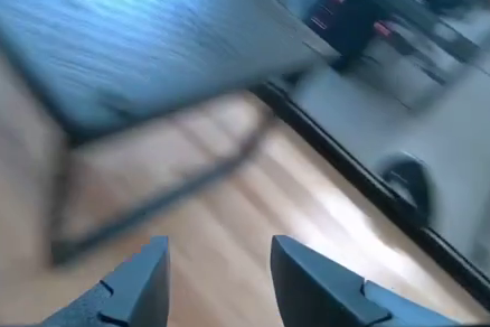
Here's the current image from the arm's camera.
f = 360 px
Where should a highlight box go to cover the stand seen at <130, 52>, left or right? left
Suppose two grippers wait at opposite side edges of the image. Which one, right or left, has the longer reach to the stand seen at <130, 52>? right
